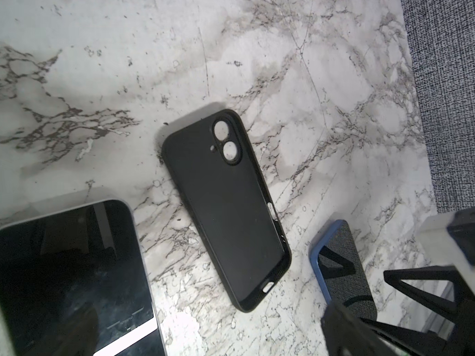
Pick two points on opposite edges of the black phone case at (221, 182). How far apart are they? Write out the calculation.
Real size ≈ 15.0 cm
Edge pixels: (194, 122), (268, 282)
Apparent size = √((268 − 194)² + (282 − 122)²) = 176 px
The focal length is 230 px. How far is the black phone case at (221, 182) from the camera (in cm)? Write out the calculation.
Distance from the camera = focal length × real size / apparent size = 230 × 15.0 / 176 = 19.6 cm
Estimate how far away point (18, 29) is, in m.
0.13
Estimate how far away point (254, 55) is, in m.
0.23
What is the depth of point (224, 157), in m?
0.20
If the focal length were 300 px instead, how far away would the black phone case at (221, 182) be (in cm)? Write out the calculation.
Distance from the camera = focal length × real size / apparent size = 300 × 15.0 / 176 = 25.6 cm
